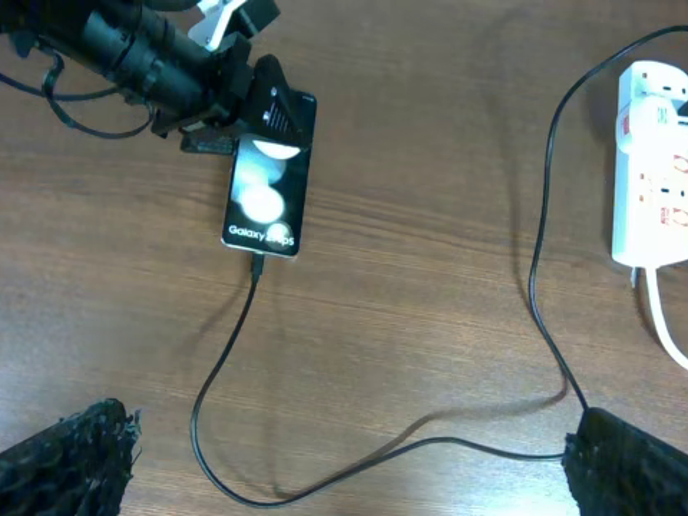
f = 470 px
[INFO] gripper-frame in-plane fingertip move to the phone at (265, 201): Left 87 millimetres / down 63 millimetres.
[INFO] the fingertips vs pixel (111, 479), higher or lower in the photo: Higher.
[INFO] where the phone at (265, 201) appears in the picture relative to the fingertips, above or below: Above.
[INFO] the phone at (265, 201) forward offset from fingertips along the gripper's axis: 348 millimetres.
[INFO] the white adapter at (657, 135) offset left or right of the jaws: Right 270 millimetres.
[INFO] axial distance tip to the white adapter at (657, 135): 355 millimetres.
